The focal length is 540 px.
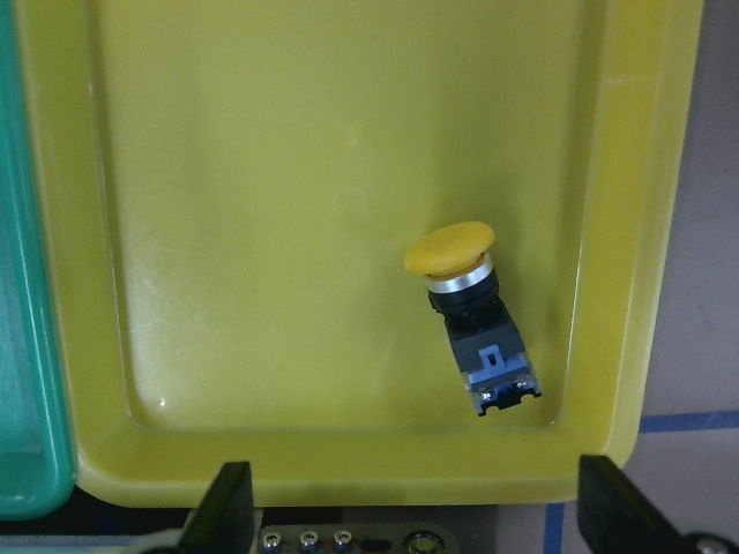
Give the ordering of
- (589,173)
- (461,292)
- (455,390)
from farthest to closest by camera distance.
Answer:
1. (455,390)
2. (589,173)
3. (461,292)

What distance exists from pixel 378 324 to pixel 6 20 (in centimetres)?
18.8

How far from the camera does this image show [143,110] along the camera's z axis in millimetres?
228

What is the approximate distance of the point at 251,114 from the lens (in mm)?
230

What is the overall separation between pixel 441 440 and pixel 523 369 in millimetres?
63

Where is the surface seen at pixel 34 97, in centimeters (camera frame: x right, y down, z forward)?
(-12.6, -6.7, 20.0)

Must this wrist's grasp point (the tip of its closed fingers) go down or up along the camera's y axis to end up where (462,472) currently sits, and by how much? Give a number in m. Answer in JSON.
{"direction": "down", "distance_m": 0.034}

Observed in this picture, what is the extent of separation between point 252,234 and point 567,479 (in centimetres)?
18.4

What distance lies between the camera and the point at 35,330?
217 mm

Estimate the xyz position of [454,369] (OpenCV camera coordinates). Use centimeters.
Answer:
(4.1, 4.6, 26.4)

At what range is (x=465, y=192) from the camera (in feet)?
0.798

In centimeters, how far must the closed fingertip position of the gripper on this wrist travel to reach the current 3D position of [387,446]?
10.4

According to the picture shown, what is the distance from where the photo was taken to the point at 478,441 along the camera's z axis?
0.265 m

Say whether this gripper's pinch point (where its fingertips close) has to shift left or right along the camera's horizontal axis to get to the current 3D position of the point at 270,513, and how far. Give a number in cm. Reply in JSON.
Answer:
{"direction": "left", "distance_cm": 5.8}

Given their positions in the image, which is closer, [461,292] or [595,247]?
[461,292]

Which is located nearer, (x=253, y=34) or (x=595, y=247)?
(x=253, y=34)

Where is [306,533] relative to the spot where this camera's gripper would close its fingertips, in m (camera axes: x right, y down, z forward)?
(-0.038, 0.047, 0.058)

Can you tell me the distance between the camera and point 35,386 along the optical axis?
224mm

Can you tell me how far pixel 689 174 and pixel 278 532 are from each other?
24.1 centimetres

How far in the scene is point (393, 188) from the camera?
24.1 cm

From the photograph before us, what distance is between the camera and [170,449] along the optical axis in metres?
0.254

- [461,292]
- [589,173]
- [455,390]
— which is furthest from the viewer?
[455,390]

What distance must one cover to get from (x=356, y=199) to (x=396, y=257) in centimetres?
3.3

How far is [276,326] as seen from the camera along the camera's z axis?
25.4 cm

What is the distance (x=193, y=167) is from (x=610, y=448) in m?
0.229

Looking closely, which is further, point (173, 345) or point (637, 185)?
point (173, 345)

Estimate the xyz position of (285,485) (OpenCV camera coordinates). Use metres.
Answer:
(-0.039, 0.094, 0.243)
